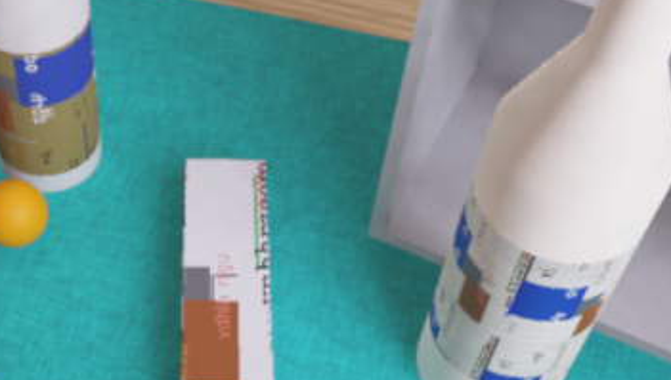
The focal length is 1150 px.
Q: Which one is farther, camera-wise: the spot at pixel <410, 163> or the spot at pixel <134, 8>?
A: the spot at pixel <134, 8>
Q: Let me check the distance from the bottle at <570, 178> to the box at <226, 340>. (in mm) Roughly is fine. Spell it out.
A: two hundred eight millimetres
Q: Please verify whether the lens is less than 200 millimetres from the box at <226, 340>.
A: no
